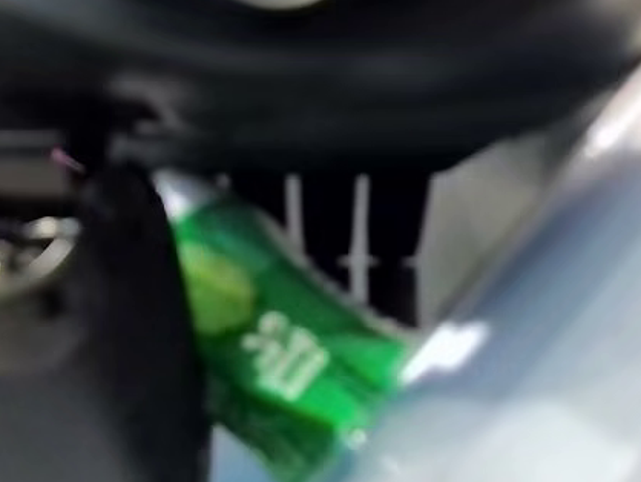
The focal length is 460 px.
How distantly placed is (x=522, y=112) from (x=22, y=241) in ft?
0.204

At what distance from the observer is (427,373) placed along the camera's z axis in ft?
0.225

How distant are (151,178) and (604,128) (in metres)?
0.074

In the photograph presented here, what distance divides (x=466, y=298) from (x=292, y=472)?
0.138ft

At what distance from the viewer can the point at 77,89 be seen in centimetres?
5.2

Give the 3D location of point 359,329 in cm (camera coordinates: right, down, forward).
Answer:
(0.7, 1.6, 8.1)

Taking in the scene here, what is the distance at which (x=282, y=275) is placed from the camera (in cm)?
8.7

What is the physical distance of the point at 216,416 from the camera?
8.1 cm

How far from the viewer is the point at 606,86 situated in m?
0.059

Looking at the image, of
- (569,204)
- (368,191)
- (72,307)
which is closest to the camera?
(72,307)

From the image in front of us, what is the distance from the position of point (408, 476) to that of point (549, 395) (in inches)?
0.82

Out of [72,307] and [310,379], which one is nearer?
[72,307]

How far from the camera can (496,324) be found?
0.218 feet

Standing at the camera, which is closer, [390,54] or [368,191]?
[390,54]

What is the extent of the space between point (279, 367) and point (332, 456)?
0.056ft

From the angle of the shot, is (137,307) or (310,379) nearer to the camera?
(137,307)

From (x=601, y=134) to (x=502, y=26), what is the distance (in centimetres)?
4.4

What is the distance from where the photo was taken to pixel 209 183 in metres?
0.094

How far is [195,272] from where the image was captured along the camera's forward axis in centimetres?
8.4

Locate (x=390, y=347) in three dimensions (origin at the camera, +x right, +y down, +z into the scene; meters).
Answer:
(0.012, 0.019, 0.079)

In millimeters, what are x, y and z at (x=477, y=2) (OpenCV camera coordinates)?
(15, -23, 47)

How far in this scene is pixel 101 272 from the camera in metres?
0.050

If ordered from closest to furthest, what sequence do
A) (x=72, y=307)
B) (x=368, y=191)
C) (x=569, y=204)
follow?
1. (x=72, y=307)
2. (x=569, y=204)
3. (x=368, y=191)
